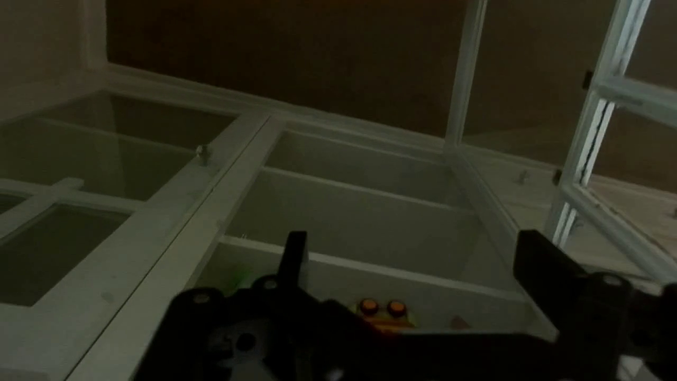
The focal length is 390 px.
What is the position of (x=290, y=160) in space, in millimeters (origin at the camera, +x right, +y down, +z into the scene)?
(-136, -89, 1061)

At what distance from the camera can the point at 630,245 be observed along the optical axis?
45.0 centimetres

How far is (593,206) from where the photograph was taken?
20.35 inches

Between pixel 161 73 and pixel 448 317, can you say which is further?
pixel 161 73

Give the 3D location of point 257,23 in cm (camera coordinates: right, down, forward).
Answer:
(-23.1, -47.5, 108.8)

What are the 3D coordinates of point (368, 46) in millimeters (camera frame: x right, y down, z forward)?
(80, -413, 1096)

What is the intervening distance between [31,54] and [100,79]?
168 mm

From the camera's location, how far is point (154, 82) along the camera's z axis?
1.133 metres

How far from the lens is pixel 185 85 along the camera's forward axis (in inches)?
45.63

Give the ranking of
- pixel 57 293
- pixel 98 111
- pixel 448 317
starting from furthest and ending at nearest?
pixel 98 111, pixel 448 317, pixel 57 293

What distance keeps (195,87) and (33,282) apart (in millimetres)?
881

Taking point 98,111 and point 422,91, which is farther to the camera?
point 422,91

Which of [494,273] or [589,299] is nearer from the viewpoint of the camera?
[589,299]

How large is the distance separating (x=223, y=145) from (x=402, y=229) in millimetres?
418

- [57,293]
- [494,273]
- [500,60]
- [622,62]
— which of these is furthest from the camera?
[500,60]

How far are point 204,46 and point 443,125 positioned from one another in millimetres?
747

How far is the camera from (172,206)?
1.778 ft

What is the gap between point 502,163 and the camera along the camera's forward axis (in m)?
0.950

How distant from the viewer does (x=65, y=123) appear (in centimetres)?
78.0

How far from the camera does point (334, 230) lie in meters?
0.855

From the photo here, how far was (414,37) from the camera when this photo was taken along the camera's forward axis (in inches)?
42.37

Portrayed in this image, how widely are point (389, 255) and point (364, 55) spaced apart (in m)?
0.586

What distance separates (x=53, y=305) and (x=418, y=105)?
3.362 ft
